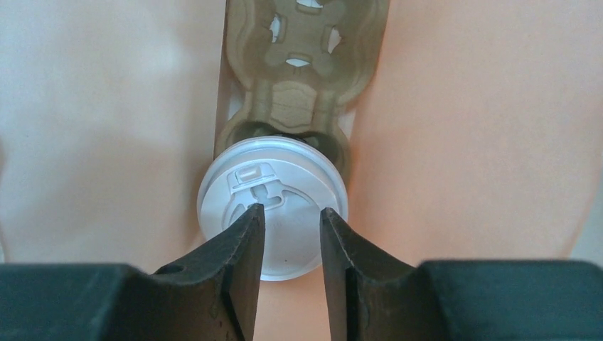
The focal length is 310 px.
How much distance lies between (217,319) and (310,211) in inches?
3.98

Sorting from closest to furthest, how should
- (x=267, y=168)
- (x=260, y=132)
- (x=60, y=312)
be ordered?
(x=60, y=312) → (x=267, y=168) → (x=260, y=132)

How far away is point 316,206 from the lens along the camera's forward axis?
0.154 meters

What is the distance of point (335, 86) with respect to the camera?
16.2cm

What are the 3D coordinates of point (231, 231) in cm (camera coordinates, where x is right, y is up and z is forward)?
(-2.3, -2.0, 10.5)

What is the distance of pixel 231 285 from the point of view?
7.3 cm

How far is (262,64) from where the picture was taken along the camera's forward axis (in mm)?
160

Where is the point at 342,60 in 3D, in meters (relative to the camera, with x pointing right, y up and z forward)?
(0.023, 0.060, 0.160)

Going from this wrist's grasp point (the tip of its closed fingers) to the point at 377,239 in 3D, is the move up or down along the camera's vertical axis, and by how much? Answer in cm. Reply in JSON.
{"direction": "down", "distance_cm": 2.1}

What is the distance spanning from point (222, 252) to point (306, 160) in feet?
0.246

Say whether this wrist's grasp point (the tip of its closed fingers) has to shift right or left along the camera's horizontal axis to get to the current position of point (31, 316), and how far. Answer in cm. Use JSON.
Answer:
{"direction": "left", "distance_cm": 2.4}

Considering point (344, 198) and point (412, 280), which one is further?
point (344, 198)

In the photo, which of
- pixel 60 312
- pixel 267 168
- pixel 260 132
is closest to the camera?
pixel 60 312

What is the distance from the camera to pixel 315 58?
0.160 m

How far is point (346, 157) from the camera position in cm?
17.1

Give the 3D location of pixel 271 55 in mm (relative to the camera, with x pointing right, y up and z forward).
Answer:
(-14, 62, 160)

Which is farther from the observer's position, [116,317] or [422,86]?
[422,86]

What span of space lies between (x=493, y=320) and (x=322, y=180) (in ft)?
0.392

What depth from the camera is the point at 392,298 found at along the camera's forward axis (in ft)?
0.149

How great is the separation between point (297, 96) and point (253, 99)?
0.91 inches

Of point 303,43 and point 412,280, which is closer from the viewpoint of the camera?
point 412,280

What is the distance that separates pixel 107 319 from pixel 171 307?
0.015 metres

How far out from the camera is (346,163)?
0.172 meters

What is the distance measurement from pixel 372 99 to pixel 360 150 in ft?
0.095

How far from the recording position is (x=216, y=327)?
60 millimetres

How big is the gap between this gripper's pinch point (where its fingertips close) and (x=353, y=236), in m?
0.053

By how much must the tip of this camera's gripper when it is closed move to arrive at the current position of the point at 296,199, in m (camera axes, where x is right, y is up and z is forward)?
(0.002, 0.005, 0.005)
